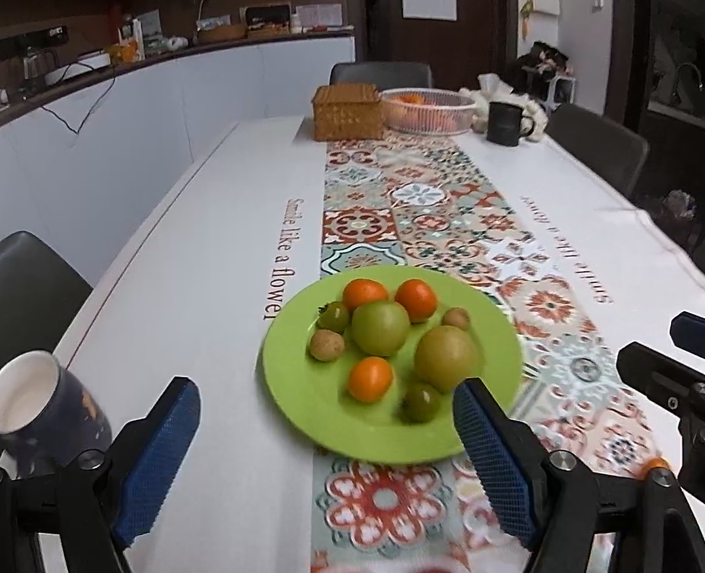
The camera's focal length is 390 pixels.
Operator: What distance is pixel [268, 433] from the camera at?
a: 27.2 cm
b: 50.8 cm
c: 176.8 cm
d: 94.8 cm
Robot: a
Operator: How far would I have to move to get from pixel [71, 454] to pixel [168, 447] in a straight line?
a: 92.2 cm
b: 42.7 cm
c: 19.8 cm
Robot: c
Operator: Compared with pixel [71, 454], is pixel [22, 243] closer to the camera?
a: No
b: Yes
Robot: a
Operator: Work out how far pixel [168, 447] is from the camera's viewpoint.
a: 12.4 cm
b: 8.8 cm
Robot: b
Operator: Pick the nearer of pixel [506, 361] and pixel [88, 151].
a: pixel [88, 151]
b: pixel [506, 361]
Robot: b
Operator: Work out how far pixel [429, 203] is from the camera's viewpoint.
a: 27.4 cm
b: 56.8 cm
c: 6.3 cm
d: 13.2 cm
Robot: b
